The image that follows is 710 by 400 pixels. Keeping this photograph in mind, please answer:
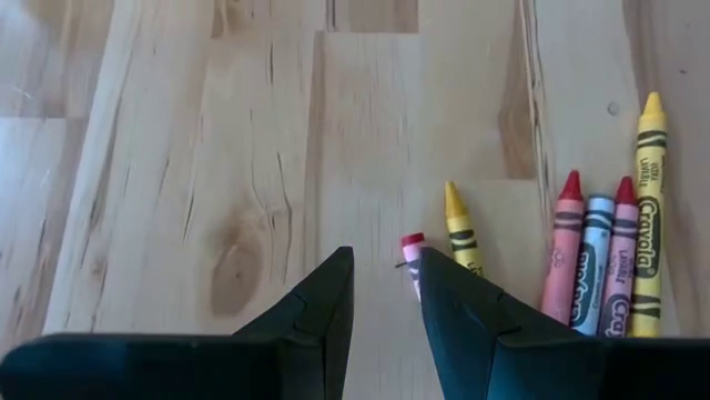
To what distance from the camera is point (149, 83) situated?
0.478 ft

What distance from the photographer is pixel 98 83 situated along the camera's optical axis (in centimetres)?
14.6

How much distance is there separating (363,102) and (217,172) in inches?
2.47

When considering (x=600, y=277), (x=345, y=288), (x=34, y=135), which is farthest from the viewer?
(x=34, y=135)

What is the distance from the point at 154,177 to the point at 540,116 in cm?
15.2

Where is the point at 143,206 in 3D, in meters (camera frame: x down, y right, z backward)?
(0.001, -0.080, -0.134)

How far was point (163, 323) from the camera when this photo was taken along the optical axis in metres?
0.124

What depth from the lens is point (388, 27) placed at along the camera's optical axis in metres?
0.152

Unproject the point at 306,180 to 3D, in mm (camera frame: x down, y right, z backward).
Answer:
(-8, -19, -136)

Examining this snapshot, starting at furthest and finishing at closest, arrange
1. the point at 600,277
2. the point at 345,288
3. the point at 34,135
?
1. the point at 34,135
2. the point at 600,277
3. the point at 345,288

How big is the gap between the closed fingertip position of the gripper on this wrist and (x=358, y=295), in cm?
2.3

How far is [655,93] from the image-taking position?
0.456 feet

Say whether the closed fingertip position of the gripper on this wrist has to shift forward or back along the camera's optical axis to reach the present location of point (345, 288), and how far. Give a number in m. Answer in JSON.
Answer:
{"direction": "back", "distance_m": 0.032}

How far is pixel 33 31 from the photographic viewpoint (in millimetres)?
152

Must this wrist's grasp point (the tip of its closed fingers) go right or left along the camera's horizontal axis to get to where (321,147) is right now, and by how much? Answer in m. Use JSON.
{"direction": "left", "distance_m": 0.024}

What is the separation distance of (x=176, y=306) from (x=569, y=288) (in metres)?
0.135

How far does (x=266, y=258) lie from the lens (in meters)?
0.129

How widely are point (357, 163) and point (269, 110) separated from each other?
0.137 feet

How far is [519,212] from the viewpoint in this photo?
132 mm

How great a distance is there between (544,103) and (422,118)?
0.050 m

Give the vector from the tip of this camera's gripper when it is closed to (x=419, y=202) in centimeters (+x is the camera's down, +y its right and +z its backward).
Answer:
(-1.9, 1.3, -2.4)

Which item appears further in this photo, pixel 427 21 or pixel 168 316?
pixel 427 21

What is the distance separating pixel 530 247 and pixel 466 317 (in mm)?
73

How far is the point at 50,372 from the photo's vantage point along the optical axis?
3.4cm

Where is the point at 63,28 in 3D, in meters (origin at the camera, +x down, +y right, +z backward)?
(-0.075, -0.126, -0.152)

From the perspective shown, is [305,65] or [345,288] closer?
[345,288]
